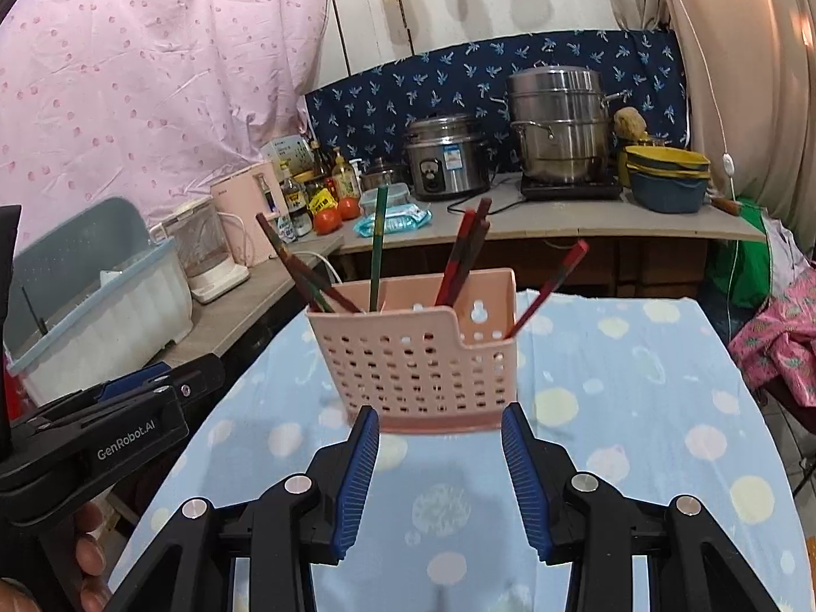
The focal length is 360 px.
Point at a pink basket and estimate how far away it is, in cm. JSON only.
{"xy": [436, 370], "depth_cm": 32.0}
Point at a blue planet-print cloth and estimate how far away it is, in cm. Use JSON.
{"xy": [442, 597], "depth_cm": 21.4}
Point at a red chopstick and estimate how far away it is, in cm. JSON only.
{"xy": [581, 246], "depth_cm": 21.7}
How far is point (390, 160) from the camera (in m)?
1.347
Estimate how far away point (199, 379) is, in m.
0.147
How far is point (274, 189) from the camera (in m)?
0.781
